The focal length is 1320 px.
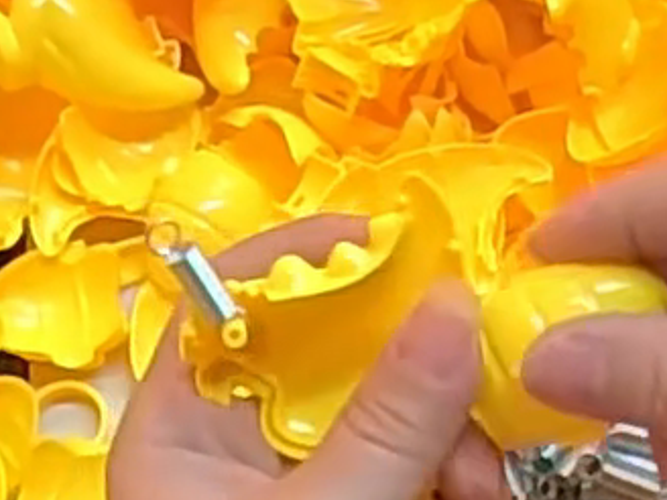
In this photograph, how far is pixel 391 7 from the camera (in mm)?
407

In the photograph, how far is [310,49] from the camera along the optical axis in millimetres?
401

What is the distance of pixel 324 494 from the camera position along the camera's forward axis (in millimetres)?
234

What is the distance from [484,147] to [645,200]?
166 mm

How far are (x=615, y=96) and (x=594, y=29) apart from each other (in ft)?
0.097

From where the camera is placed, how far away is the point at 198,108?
422 mm

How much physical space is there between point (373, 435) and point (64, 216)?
7.57 inches

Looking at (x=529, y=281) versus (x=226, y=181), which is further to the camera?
(x=226, y=181)

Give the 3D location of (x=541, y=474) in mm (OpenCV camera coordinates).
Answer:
(53, 57, 333)

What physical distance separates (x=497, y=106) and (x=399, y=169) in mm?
49

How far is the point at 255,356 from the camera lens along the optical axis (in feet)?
0.892

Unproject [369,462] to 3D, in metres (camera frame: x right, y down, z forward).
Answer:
(0.006, 0.038, 0.238)

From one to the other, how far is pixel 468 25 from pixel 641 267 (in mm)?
190

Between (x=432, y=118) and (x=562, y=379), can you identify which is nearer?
(x=562, y=379)

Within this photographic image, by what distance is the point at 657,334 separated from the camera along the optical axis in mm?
229

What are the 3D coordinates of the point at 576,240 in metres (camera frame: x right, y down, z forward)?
(0.045, -0.002, 0.245)

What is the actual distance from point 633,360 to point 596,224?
28mm

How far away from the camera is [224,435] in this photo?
0.263 meters

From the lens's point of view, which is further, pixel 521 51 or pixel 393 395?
pixel 521 51

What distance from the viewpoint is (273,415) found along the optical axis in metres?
0.274

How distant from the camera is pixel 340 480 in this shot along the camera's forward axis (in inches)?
9.28
